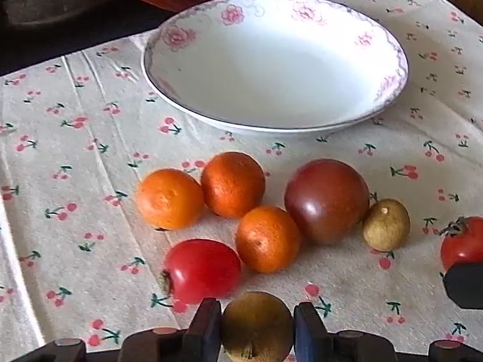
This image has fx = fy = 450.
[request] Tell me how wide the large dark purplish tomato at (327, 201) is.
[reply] 4.0 centimetres
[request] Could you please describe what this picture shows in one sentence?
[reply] A black gripper holds a round brownish item over a cherry-patterned tablecloth, where several small orange, red and tan fruits or vegetables lie near a white bowl with pink flowers.
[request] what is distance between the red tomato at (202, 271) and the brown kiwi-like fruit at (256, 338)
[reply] 5.6 centimetres
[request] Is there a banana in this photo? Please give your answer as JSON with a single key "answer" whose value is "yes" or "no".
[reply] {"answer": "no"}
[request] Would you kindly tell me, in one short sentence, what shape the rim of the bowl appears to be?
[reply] The rim of the bowl appears oval.
